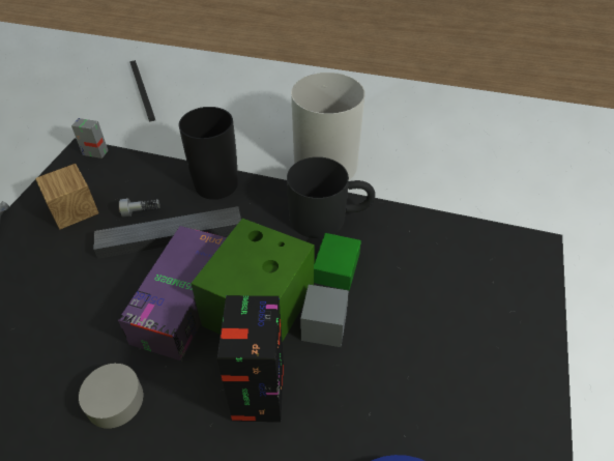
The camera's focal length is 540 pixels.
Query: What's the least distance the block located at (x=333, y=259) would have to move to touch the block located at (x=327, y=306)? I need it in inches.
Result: Roughly 1 in
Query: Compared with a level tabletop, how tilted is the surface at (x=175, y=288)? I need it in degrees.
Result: Roughly 0°
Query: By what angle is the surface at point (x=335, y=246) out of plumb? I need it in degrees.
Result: Roughly 90°
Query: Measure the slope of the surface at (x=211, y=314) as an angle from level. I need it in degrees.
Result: Roughly 90°
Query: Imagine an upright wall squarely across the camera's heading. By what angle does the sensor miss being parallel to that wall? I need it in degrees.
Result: Roughly 48°
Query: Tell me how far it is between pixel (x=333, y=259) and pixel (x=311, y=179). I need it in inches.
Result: Roughly 5 in
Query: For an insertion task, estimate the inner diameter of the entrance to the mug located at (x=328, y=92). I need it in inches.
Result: Roughly 4 in
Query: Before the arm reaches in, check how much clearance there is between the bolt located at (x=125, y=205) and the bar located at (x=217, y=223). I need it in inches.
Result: Roughly 1 in
